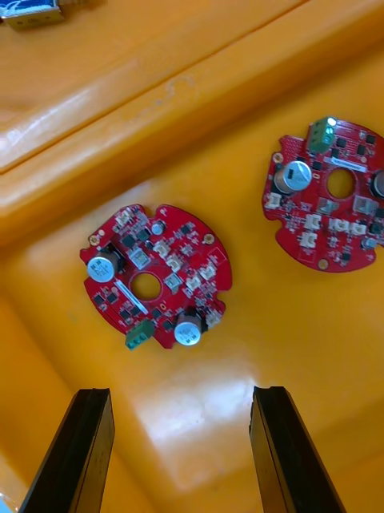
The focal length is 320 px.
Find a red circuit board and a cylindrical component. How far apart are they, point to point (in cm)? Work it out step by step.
Red circuit board: at (184, 243), depth: about 18.6 cm
Cylindrical component: at (296, 175), depth: about 16.9 cm
Gap in the image plane: about 7.0 cm
Depth gap = 18.6 - 16.9 = 1.7 cm
Straight-line distance = sqrt(gap in the image plane^2 + depth gap^2) = sqrt(7.0^2 + 1.7^2) = 7.2 cm
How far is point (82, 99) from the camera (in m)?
0.12
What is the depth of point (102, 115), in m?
0.12
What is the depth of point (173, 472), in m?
0.23
